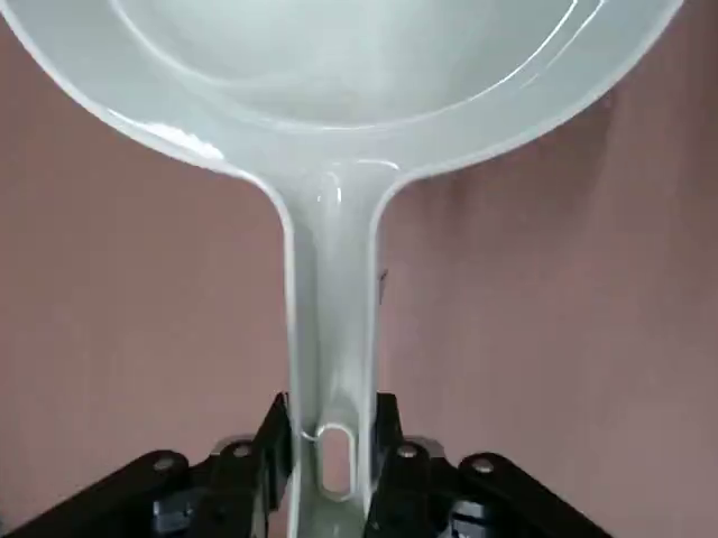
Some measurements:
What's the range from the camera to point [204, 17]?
Roughly 16.1 cm from the viewpoint.
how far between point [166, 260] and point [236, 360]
Best guess: 10.2 cm.
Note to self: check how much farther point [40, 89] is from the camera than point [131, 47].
It's 16.8 cm deeper.
